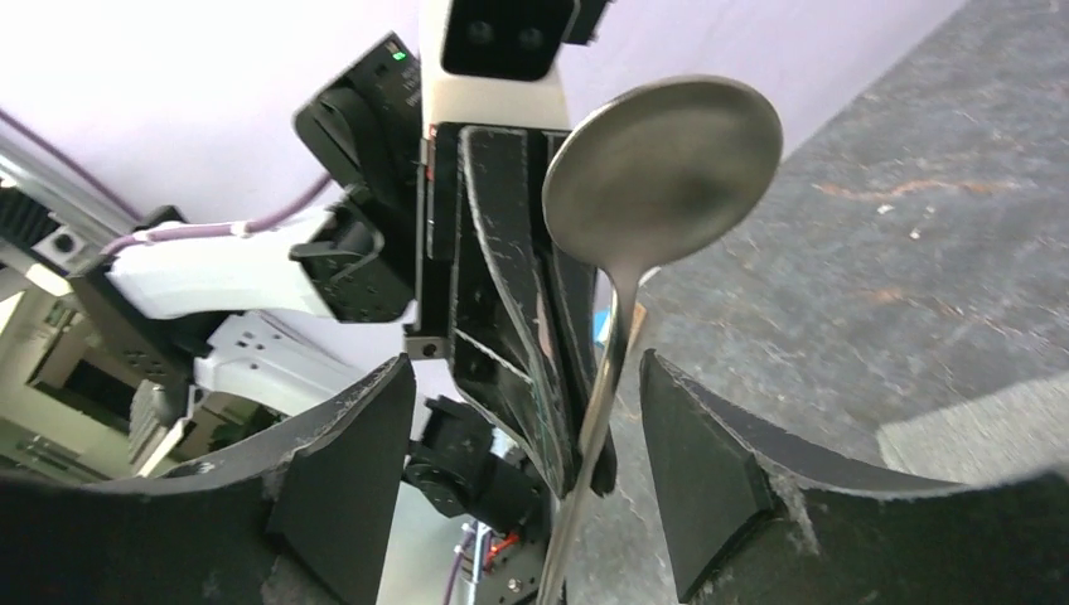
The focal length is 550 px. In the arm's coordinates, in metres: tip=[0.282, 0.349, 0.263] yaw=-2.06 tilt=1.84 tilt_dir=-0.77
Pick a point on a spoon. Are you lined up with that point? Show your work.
Spoon: pixel (666, 163)
Where the gripper would land if lowered straight down: (587, 416)
Gap right in the picture: about 0.061 m
Gap up in the picture: about -0.017 m, ignoring height (the point only appears above the landing spot because of the viewpoint)
Picture right, in the arm's axes = (cos(yaw), sin(yaw)) = (cos(-2.06), sin(-2.06)) = (-0.470, -0.883)
Picture up, in the arm's axes = (-sin(yaw), cos(yaw)) = (0.883, -0.470)
Move = gap right * picture right + gap up * picture up = 0.061 * (-0.470, -0.883) + (-0.017) * (0.883, -0.470) = (-0.044, -0.046) m
Goal = tip + move = (0.282, 0.349) + (-0.044, -0.046) = (0.238, 0.303) m
Length of the move = sqrt((-0.044)^2 + (-0.046)^2) = 0.064 m
Lined up (within 0.02 m)? 0.064 >= 0.02, so no
